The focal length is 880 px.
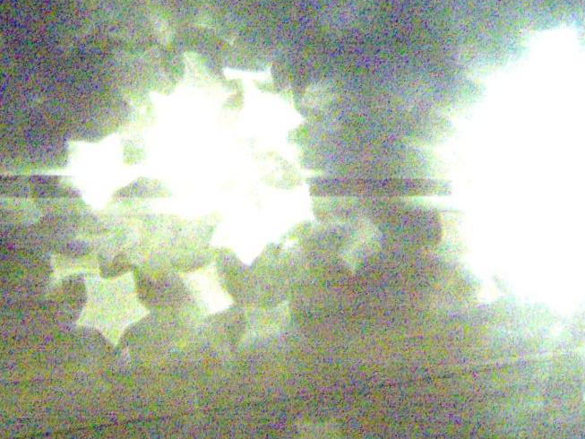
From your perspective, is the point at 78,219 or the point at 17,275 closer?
the point at 17,275

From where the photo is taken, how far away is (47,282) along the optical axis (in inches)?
378

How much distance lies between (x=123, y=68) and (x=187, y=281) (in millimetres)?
37743

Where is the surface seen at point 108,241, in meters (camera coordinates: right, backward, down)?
(-2.33, -10.98, 0.27)

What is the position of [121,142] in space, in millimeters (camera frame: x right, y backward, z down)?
(-8752, -43904, -3764)

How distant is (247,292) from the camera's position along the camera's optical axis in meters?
9.90

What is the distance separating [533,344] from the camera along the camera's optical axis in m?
7.64

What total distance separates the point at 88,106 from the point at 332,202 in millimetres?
32154

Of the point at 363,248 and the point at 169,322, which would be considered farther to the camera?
the point at 363,248

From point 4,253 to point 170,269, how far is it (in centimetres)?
199

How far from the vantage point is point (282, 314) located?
8.85 metres

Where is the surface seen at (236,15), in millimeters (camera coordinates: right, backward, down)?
(-3483, -53260, -11935)

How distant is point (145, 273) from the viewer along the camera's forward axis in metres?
10.4

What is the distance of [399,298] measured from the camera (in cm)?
995

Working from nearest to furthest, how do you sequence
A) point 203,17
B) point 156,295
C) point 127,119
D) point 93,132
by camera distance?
point 156,295 < point 93,132 < point 127,119 < point 203,17

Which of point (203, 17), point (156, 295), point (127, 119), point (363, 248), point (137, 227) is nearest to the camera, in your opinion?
point (156, 295)

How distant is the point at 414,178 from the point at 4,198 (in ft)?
25.9

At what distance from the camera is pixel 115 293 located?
32.9 ft

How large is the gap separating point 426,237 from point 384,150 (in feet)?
122

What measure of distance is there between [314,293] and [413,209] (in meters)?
4.07

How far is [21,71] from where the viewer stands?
41.2 meters

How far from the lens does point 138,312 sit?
8453 millimetres

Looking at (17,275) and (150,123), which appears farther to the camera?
(150,123)
